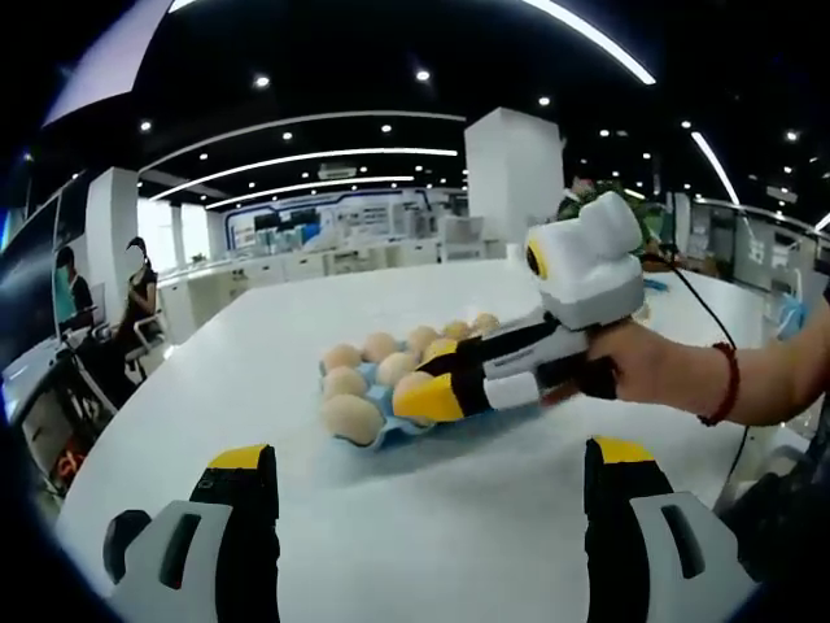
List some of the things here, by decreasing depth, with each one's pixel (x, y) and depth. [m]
white pillar: [218, 247]; 5.212 m
white pillar: [515, 169]; 3.139 m
white cabinet: [296, 266]; 2.514 m
white cabinet: [270, 270]; 2.454 m
brown egg: [484, 323]; 0.337 m
brown egg: [455, 330]; 0.319 m
brown egg: [422, 336]; 0.300 m
brown egg: [378, 347]; 0.293 m
brown egg: [343, 354]; 0.277 m
brown egg: [441, 345]; 0.267 m
brown egg: [397, 365]; 0.246 m
brown egg: [344, 379]; 0.229 m
brown egg: [414, 379]; 0.205 m
brown egg: [357, 419]; 0.190 m

